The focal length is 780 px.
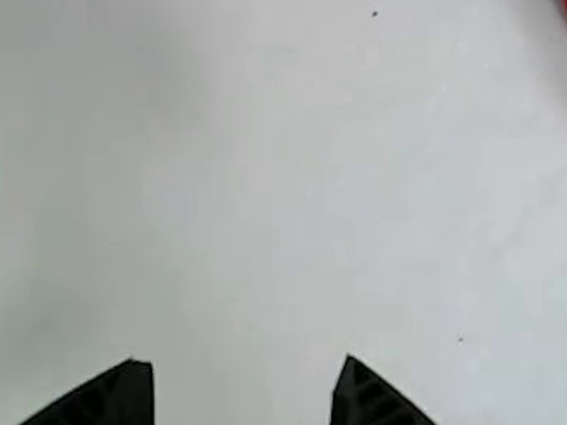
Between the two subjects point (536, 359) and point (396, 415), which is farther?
point (536, 359)

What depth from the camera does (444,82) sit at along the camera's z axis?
0.622 ft

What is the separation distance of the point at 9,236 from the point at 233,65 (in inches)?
2.82

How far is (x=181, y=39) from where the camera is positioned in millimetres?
192

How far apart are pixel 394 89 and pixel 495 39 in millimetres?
24

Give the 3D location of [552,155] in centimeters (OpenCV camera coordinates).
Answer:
(6.1, -1.3, 18.9)

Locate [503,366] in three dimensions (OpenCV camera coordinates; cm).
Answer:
(5.2, 3.7, 19.2)

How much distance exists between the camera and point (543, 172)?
0.621 ft

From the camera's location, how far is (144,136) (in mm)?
193

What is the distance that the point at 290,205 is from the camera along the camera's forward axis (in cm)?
19.2

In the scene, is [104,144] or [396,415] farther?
[104,144]

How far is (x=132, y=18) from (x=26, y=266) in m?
0.07

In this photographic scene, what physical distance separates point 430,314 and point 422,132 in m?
0.04

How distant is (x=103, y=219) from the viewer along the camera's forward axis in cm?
19.5

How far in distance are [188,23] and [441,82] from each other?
61mm

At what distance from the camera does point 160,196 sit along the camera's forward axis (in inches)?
7.63

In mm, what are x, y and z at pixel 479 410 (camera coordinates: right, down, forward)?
(47, 48, 192)

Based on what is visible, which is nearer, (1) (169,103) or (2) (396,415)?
(2) (396,415)

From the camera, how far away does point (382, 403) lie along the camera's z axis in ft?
0.40

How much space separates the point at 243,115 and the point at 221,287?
4.2 centimetres

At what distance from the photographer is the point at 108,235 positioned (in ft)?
0.64
